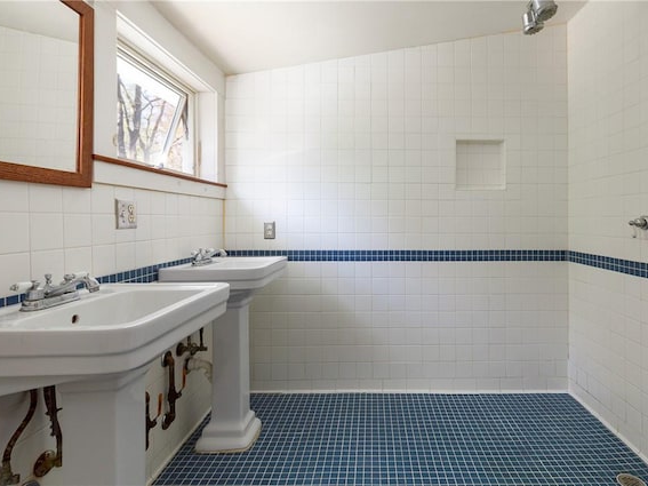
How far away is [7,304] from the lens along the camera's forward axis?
1.16m

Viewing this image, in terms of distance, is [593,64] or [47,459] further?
[593,64]

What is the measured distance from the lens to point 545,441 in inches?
81.9

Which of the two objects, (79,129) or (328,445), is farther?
(328,445)

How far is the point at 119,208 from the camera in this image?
167 centimetres

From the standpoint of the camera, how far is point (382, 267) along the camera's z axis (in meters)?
2.75

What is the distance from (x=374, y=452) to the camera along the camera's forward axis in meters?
2.02

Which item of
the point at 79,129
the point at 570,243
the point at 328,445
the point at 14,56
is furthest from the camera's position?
the point at 570,243

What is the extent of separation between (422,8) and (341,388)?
2.47 metres

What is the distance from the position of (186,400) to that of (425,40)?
2727mm

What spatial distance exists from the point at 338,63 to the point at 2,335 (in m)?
2.48

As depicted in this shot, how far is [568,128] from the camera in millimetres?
2654

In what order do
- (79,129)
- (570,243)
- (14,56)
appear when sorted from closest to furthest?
(14,56), (79,129), (570,243)

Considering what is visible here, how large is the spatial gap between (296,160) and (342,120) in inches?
16.7

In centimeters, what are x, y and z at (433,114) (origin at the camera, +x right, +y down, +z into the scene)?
(77, -90, 271)

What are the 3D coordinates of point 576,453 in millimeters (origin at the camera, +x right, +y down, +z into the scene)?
(1305, 1086, 1974)

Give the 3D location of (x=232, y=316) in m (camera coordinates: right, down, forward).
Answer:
(-0.48, 0.39, 2.10)

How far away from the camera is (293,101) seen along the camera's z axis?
9.03ft

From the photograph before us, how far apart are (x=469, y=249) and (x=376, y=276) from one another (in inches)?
26.7

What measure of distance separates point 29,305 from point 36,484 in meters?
0.55

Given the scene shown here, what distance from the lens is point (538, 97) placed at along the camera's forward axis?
2675 millimetres

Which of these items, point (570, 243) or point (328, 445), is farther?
point (570, 243)

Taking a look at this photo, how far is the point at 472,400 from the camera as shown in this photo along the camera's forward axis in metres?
2.59
